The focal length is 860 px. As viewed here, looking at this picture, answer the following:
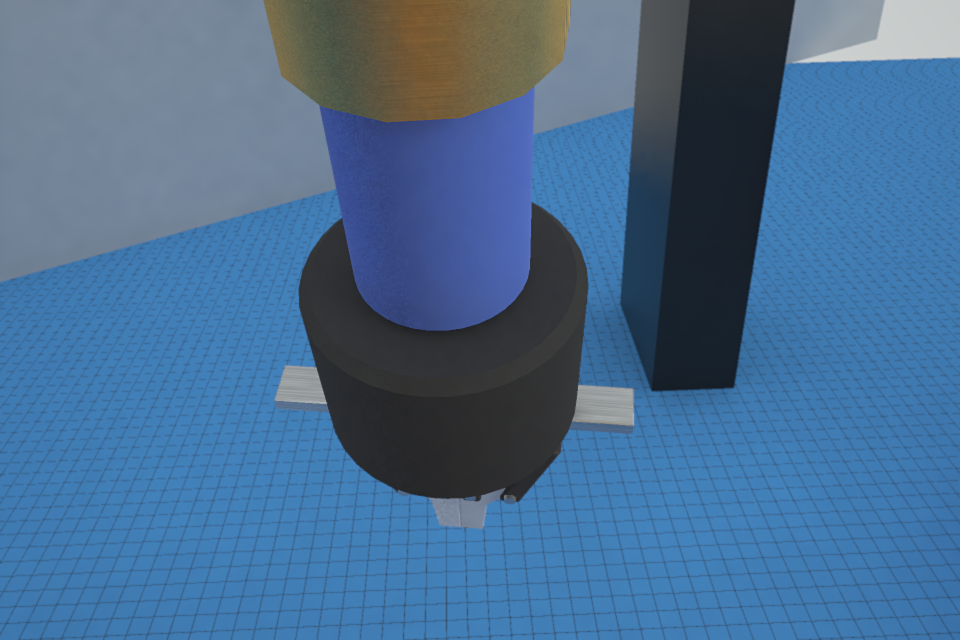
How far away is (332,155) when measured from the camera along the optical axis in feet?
0.65

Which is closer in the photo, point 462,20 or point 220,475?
point 462,20

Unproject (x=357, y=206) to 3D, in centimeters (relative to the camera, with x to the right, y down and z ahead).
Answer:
(-2.9, -2.7, 20.2)

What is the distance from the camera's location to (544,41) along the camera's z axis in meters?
0.17

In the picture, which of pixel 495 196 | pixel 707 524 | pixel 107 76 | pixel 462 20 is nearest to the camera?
pixel 462 20

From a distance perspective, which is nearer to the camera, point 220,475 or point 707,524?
point 707,524

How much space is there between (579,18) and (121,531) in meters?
2.51

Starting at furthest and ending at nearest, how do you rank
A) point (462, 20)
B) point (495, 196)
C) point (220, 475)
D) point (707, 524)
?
point (220, 475) → point (707, 524) → point (495, 196) → point (462, 20)

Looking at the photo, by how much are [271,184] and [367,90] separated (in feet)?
8.90

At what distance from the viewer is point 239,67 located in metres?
2.55

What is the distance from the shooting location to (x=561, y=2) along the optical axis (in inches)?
6.57

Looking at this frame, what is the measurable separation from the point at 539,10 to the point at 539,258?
3.74 inches

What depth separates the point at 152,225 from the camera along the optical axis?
258.5 centimetres

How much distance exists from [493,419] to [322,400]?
3.21 inches

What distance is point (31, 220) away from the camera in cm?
237.2

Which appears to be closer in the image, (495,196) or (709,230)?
(495,196)

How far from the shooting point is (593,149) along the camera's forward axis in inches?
125.78

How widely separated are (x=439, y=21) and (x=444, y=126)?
29mm

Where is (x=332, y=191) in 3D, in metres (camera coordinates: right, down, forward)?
(-0.499, -0.435, 2.901)

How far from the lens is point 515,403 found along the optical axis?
0.23 metres

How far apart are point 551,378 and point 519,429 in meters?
0.02

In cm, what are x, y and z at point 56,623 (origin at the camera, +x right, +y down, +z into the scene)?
(-67.7, 48.6, 137.2)

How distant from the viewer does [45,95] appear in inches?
89.29
